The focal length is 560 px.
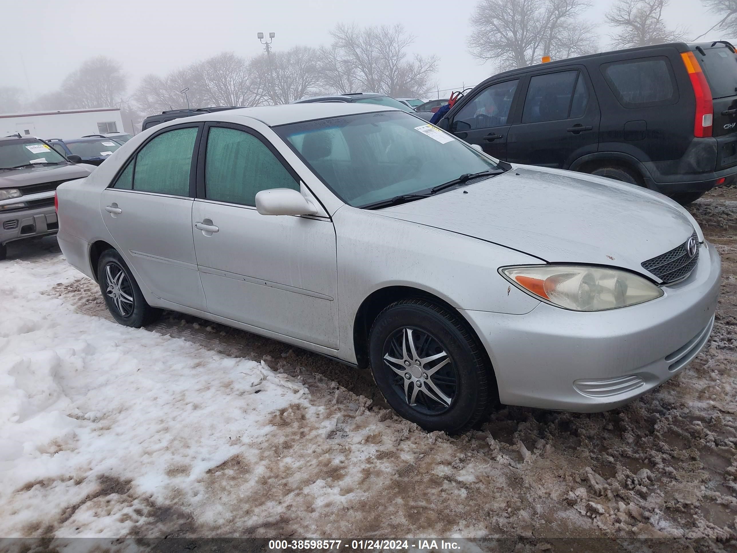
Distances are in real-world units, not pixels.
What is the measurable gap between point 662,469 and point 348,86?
77.7m

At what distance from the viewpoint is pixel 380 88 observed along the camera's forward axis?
76.8 metres

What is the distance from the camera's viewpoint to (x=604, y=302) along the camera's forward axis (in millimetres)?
2416

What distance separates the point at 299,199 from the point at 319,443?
1.30 metres

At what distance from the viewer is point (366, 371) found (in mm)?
3826

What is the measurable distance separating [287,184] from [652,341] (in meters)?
2.08

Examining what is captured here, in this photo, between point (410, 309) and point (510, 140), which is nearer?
point (410, 309)

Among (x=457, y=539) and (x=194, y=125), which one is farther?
(x=194, y=125)

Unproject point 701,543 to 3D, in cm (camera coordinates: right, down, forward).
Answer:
(124, 99, 209)

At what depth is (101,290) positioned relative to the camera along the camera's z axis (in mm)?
4910

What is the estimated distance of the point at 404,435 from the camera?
290cm

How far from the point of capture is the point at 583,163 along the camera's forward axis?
5742 millimetres

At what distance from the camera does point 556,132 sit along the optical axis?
5.89 metres

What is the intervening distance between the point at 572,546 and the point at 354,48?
263 feet

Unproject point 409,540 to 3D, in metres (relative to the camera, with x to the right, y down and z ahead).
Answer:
(0.16, 1.05, 2.24)

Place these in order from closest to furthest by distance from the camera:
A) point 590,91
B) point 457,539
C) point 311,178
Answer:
point 457,539, point 311,178, point 590,91

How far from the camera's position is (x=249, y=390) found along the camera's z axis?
3.53 metres

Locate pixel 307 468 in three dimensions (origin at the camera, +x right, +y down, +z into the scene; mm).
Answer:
(-297, 934, 2740)

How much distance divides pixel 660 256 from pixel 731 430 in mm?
911

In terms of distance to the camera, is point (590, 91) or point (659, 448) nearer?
point (659, 448)

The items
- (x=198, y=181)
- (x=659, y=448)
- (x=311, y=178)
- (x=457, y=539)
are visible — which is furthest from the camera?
(x=198, y=181)

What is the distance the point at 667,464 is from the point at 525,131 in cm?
440

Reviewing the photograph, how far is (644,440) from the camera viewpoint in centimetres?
268
